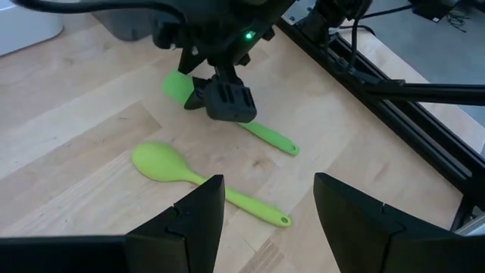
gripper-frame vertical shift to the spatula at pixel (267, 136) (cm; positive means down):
5.6
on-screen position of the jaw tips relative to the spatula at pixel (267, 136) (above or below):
below
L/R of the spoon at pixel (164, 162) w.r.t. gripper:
left
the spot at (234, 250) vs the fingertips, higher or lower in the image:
lower
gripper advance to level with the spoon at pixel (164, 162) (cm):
16.1
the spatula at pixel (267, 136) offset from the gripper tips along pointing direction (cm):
22.2
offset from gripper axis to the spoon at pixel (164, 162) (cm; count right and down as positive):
(-10.4, 6.7)
